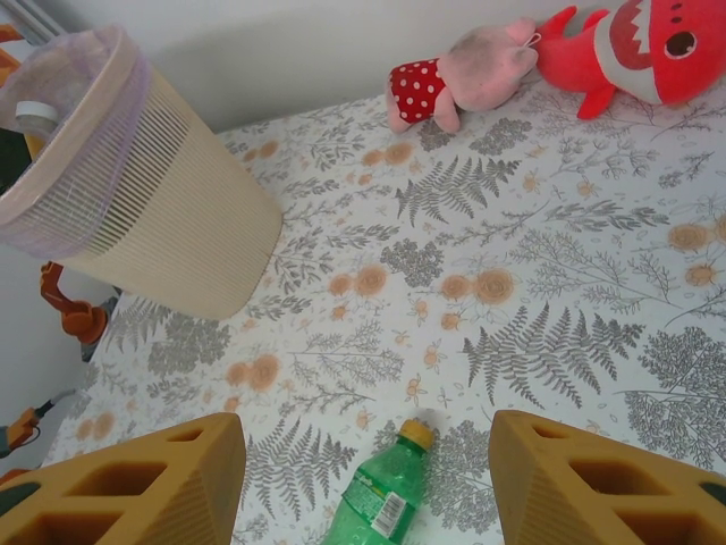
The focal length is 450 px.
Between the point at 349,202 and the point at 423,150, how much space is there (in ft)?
0.40

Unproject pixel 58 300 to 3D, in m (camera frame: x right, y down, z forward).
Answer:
(-0.520, 0.049, 0.753)

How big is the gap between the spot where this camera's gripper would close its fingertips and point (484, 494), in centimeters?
33.9

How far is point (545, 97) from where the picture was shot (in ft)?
1.79

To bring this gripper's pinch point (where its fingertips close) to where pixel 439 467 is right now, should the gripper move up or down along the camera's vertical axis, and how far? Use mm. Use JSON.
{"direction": "down", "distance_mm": 143}

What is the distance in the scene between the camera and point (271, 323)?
0.58m

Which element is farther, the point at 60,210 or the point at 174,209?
the point at 174,209

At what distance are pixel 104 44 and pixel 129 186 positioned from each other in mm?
193

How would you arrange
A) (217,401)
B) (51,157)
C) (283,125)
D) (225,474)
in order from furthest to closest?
(283,125) → (217,401) → (51,157) → (225,474)

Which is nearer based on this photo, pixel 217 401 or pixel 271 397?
pixel 271 397

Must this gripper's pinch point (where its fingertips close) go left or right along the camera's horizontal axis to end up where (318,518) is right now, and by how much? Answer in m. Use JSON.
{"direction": "left", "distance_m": 0.045}

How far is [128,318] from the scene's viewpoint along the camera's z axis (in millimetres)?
728

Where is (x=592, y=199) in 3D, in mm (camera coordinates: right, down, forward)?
(234, -74, 456)

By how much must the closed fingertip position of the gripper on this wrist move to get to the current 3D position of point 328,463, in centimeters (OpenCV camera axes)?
(-3.7, 16.2, 36.0)

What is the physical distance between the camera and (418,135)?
2.020 feet

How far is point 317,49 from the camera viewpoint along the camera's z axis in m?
0.70

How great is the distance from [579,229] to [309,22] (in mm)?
493

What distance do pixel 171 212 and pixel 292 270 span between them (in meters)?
0.17

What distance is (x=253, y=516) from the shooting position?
0.46 metres

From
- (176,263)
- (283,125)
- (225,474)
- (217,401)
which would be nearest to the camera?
(225,474)

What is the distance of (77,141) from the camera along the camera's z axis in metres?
0.39

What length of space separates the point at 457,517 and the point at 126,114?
1.575 feet

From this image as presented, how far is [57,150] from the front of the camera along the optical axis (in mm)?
382

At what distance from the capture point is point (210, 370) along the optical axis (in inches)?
23.24

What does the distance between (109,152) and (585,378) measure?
0.48 meters

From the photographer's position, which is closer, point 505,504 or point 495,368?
point 505,504

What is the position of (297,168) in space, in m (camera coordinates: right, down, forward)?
(-0.105, -0.162, 0.707)
